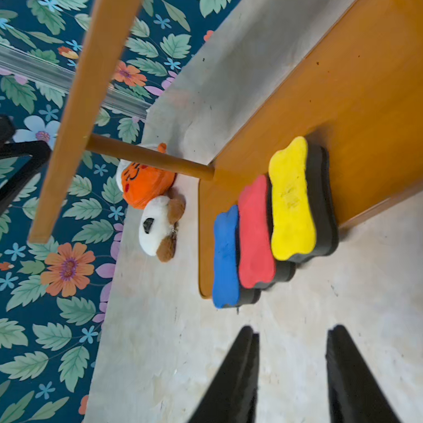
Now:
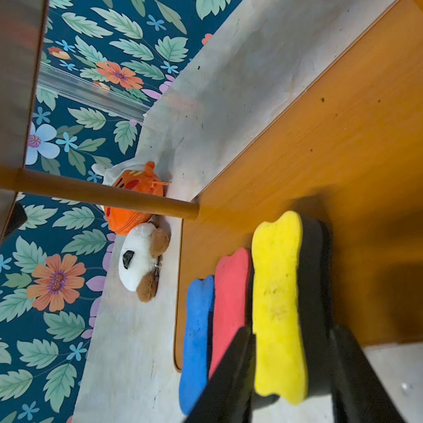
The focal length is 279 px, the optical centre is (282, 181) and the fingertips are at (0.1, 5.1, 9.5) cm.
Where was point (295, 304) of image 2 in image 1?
[305, 192]
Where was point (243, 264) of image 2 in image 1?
[262, 184]
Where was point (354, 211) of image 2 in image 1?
[343, 134]
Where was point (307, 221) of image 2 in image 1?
[310, 143]
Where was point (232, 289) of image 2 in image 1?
[253, 205]
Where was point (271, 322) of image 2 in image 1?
[288, 211]
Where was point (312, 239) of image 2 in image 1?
[315, 152]
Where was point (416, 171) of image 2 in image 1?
[383, 96]
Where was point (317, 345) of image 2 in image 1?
[320, 218]
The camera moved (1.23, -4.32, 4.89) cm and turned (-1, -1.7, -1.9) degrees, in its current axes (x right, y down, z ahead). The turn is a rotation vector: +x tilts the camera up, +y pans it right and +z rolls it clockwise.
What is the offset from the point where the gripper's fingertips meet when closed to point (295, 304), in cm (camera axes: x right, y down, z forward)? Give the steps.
Match in image 1: (305, 192)
Lens distortion: small
With the camera's turn undone = (305, 192) rotated by (1, 1.7, 1.9) degrees = (313, 188)
Disparity in y = 188 - 304 = -116 px
Pixels from centre = 188 - 181 = 7 px
Depth = (focal length * move down - pixels from centre * move ahead) / disparity = (279 * (-4.32) - 7 * 4.89) / (-116) = (-1205.28 - 34.23) / (-116) = -1239.51 / (-116) = 10.7 cm
Right of the camera ≈ 0.5 cm
Down from the camera ≈ 4.4 cm
Offset = (right, down, depth) - fingertips = (0.5, 4.4, 10.7) - (0.1, 5.1, 9.5) = (0.4, -0.7, 1.2) cm
Between the fingers? maybe
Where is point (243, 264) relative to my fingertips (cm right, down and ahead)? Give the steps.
Match in image 1: (262, 184)
Lens distortion: small
With the camera's turn undone = (262, 184) rotated by (1, 1.7, 1.9) degrees = (270, 179)
Disparity in y = 179 - 264 = -85 px
Pixels from centre = 179 - 181 = -2 px
Depth = (focal length * move down - pixels from centre * move ahead) / disparity = (279 * (-4.32) - (-2) * 4.89) / (-85) = (-1205.28 - (-9.78)) / (-85) = -1195.5 / (-85) = 14.1 cm
Right of the camera ≈ -2.0 cm
Down from the camera ≈ 3.9 cm
Offset = (right, down, depth) - fingertips = (-2.0, 3.9, 14.1) - (0.1, 5.1, 9.5) = (-2.1, -1.2, 4.6) cm
Between the fingers? no
